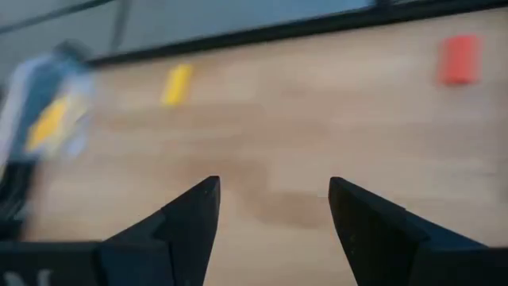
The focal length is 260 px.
**Question:** In the OpenGL convention, where the camera looks down the negative z axis, which object has the more negative z value, the red block at 461,55 or the yellow block at 173,96?
**Answer:** The yellow block

**Question:** Were the yellow block at 173,96 swapped with the red block at 461,55, would the yellow block at 173,96 move toward the right side of the frame?
**Answer:** Yes

**Question:** If the photo were rotated 180 degrees, which side of the red block at 461,55 would the yellow block at 173,96 be on, left or right?
**Answer:** Right

**Question:** Were the two exactly the same model, which would appear bigger in this gripper's view, the yellow block at 173,96 or the red block at 461,55?
**Answer:** The red block

